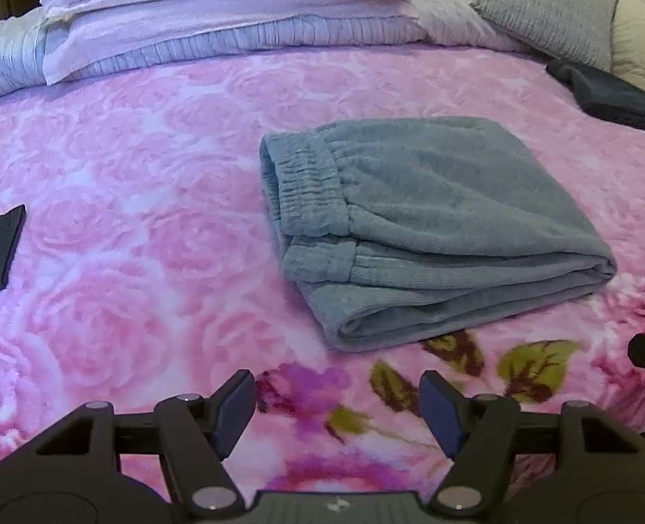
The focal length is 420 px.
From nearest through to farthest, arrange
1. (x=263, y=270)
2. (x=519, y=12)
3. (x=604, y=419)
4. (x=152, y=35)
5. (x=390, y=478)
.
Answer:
(x=604, y=419), (x=390, y=478), (x=263, y=270), (x=152, y=35), (x=519, y=12)

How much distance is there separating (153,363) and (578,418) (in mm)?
264

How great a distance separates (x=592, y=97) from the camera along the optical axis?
0.713 metres

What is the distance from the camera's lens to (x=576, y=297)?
326mm

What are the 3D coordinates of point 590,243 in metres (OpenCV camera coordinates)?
(0.231, -0.018, 0.311)

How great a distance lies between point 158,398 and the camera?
0.251 meters

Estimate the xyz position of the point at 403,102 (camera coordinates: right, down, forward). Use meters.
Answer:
(0.129, -0.259, 0.637)

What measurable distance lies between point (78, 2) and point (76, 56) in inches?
4.40

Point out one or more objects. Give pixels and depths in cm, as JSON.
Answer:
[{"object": "pink floral blanket", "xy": [124, 201], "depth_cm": 41.1}, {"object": "grey pillow", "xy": [544, 14], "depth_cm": 83.6}]

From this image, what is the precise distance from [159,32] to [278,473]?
2.537 feet

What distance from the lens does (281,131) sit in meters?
0.537

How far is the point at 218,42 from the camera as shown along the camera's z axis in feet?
2.373

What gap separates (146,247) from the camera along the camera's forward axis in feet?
1.164

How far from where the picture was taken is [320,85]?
667mm

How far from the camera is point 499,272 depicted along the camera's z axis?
0.970 ft

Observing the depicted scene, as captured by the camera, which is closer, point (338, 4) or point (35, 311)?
point (35, 311)

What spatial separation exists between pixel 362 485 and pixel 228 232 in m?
0.242

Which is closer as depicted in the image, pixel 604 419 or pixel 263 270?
pixel 604 419
